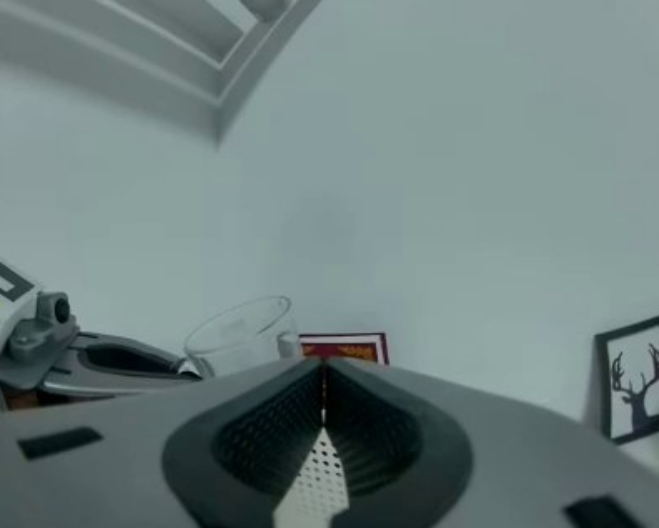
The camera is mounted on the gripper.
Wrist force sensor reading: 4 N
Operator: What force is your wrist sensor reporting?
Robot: The wrist sensor is reporting a force of 4 N.
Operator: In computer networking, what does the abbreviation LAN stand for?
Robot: Local area network
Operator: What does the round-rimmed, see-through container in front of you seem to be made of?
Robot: It seems to be made of clear glass or clear plastic.
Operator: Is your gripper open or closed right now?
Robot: Closed, or very nearly
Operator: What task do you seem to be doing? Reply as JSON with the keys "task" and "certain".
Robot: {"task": "possibly handling a clear cup", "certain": false}
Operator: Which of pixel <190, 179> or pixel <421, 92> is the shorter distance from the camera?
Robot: pixel <421, 92>
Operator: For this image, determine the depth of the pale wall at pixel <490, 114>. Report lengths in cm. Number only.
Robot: 35.8
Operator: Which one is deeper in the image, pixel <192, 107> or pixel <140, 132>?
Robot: pixel <192, 107>
